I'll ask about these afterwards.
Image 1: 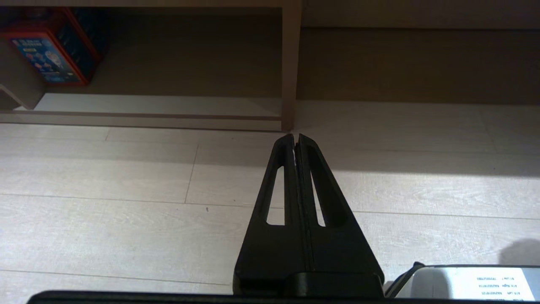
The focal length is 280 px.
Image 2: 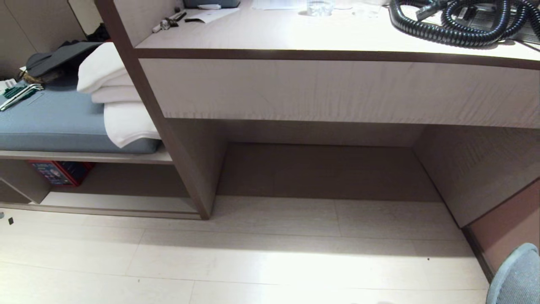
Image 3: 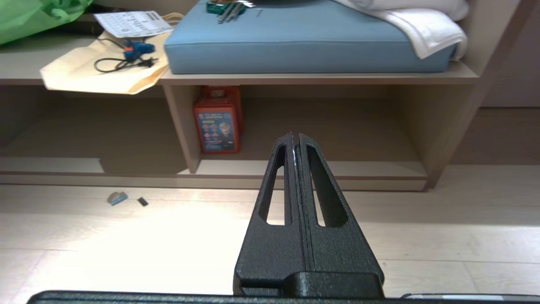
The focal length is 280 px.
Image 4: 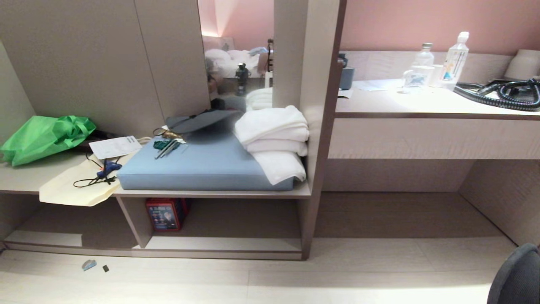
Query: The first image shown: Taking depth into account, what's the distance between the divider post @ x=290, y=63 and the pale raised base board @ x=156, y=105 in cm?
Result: I'd say 45.2 centimetres.
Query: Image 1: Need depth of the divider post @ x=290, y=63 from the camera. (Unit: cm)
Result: Looks like 64.1 centimetres.
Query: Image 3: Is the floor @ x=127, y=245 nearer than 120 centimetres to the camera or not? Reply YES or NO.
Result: YES
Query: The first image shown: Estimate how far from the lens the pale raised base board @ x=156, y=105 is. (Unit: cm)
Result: Estimated at 84.6 centimetres.
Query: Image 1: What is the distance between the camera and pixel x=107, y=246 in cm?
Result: I'd estimate 70.5 centimetres.
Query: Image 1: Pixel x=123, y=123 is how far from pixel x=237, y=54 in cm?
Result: About 43.8 centimetres apart.
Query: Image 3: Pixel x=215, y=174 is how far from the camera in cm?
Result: That's 93.2 centimetres.
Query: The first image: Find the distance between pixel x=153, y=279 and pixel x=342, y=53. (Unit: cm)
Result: The distance is about 95.3 centimetres.
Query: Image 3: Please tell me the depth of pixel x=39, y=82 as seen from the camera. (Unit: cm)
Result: The depth is 72.0 centimetres.
